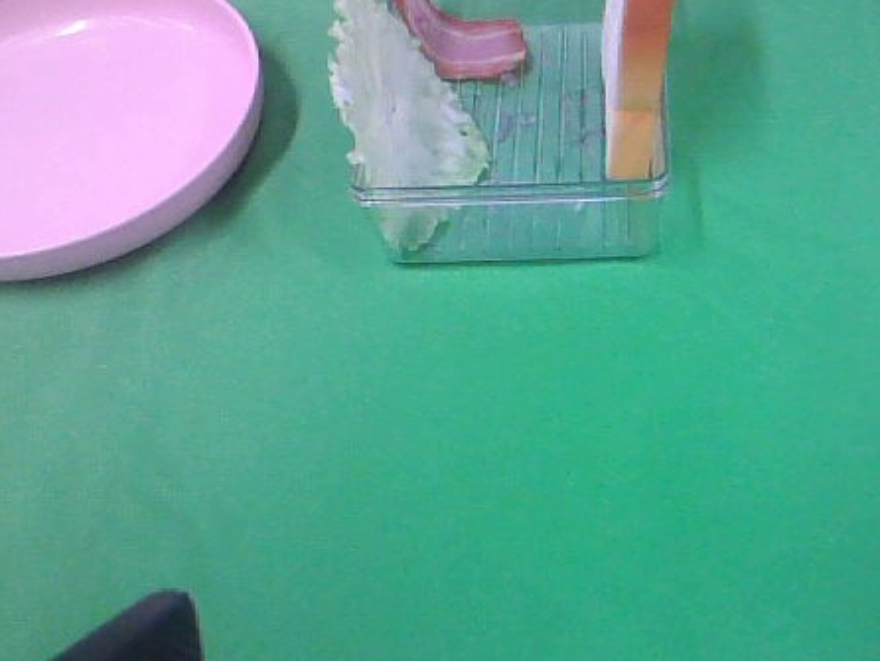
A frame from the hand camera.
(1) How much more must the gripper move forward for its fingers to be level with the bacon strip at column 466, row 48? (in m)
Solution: 0.438
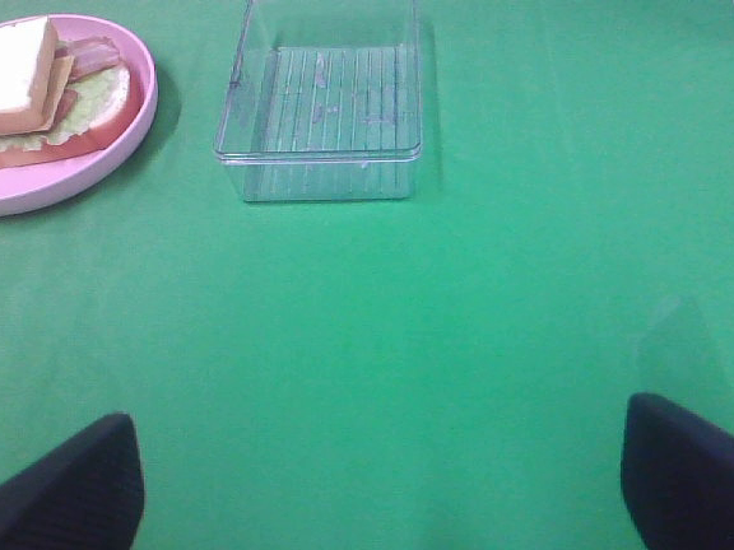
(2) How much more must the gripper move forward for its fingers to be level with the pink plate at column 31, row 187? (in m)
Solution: 0.346
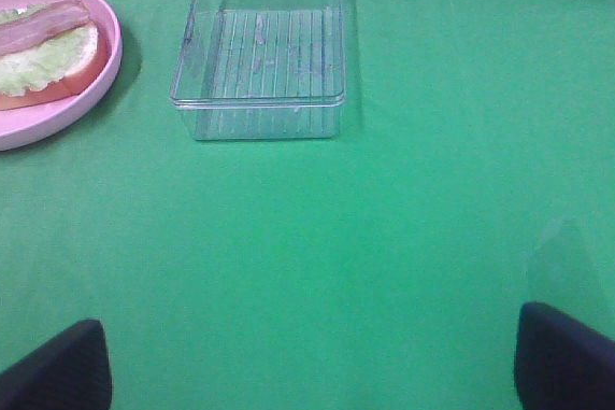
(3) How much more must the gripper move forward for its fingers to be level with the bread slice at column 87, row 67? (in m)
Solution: 0.376
